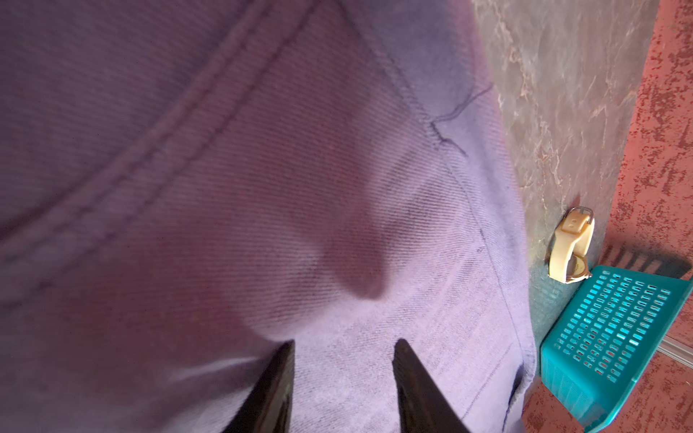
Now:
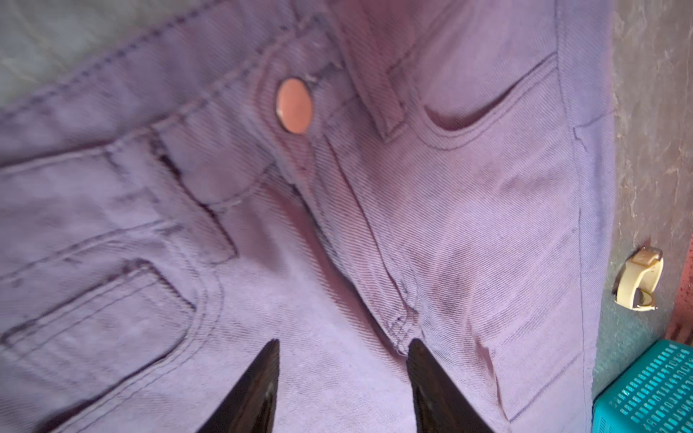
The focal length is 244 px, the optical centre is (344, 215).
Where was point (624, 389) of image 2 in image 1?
[565, 327]
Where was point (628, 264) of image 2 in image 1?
[558, 234]
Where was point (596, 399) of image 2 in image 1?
[541, 345]
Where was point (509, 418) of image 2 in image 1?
hidden
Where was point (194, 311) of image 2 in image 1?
out of view
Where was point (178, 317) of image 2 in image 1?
out of view
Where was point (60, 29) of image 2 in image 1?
out of view
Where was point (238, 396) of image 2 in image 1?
on the gripper
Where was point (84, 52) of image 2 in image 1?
out of view
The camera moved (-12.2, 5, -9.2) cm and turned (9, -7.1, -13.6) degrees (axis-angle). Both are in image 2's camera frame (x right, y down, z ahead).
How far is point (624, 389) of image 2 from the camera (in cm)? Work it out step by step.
Same point in image 1: (565, 327)
Lens distortion: small, but non-square pixels can throw off triangulation
Depth ≈ 43.2 cm
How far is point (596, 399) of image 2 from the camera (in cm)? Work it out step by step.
Same point in image 1: (541, 345)
Lens distortion: small, but non-square pixels can throw off triangulation
Depth ≈ 44.6 cm
